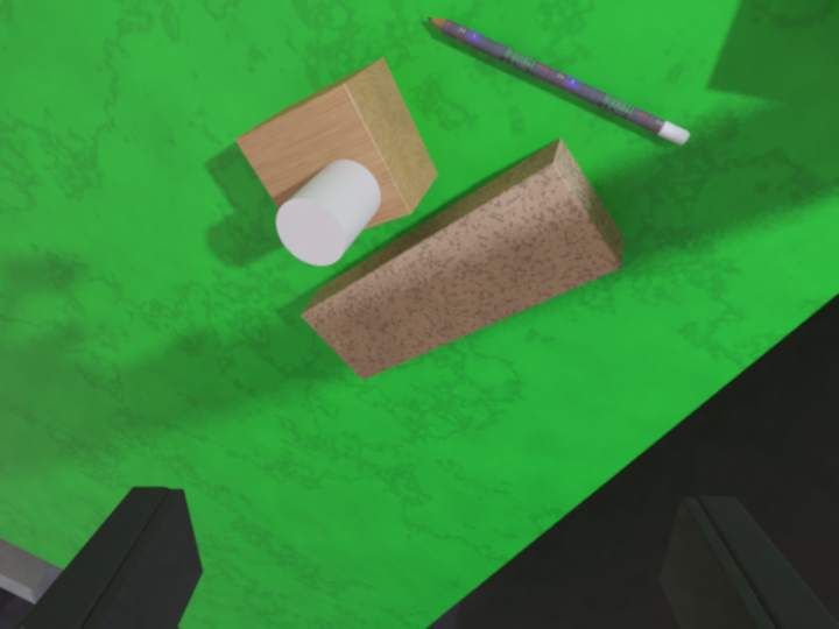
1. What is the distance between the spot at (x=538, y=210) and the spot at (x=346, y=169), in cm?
~10.3cm
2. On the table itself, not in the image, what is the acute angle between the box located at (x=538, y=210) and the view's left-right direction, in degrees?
~40 degrees
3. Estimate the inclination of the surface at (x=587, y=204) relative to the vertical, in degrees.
~1 degree
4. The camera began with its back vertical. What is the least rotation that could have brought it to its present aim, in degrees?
~48 degrees
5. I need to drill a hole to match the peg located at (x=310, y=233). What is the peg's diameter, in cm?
~3.6cm
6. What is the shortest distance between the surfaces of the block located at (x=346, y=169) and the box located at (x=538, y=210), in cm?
~2.1cm
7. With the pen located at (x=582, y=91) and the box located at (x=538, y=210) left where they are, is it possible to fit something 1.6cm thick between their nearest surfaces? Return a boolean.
true
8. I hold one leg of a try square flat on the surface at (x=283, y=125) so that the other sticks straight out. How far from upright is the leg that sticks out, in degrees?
~0 degrees
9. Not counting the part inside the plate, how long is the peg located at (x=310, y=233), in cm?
~4.7cm
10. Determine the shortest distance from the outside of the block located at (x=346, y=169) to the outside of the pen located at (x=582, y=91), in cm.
~3.4cm
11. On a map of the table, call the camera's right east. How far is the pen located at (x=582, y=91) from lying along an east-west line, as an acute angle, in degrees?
~19 degrees
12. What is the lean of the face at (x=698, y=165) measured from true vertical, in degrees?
~90 degrees
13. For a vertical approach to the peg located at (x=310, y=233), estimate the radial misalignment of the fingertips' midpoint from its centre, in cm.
~11.3cm
